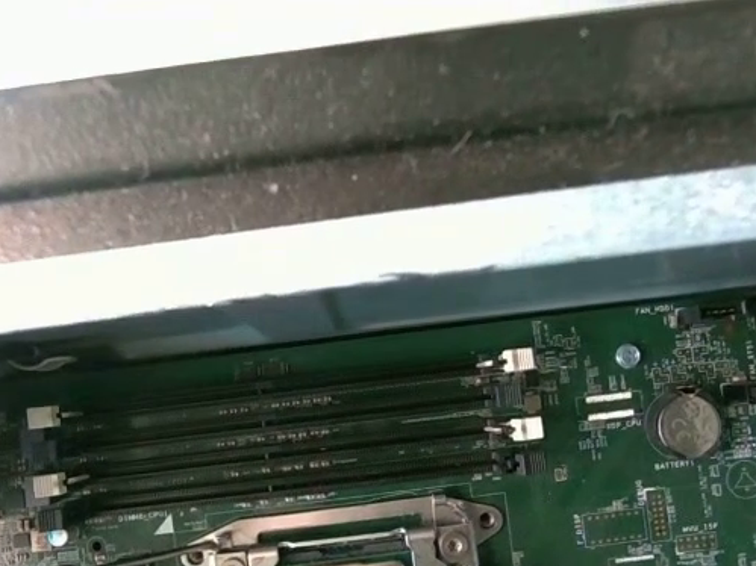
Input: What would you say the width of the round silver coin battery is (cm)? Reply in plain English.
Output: In reality, the round silver coin battery is 2.1 cm wide.
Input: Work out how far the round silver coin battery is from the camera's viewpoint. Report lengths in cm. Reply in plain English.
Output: The distance between the lens and the round silver coin battery is 18.7 cm.
